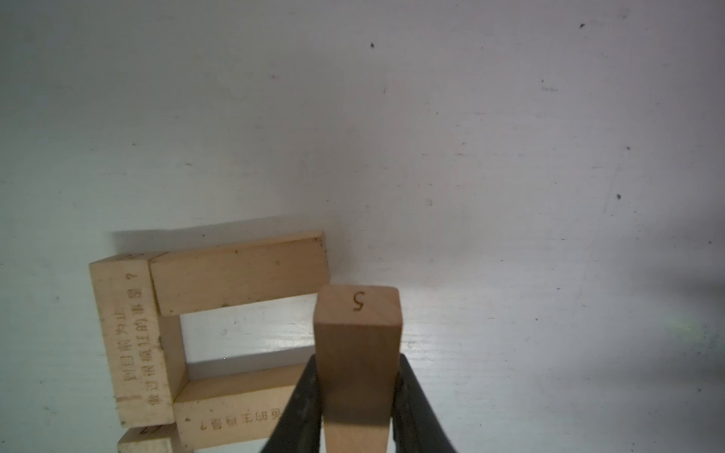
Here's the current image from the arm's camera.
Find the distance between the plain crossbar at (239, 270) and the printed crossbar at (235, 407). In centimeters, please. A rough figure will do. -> It comes to 6 cm.
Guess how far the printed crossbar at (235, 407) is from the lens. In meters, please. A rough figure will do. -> Depth: 0.12 m.
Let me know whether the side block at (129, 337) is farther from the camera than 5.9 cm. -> Yes
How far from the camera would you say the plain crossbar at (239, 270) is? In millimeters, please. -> Around 112 mm.
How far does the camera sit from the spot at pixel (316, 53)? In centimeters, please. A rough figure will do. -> It's 12 cm away.
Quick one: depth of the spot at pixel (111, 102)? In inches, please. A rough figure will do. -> Approximately 4 in.
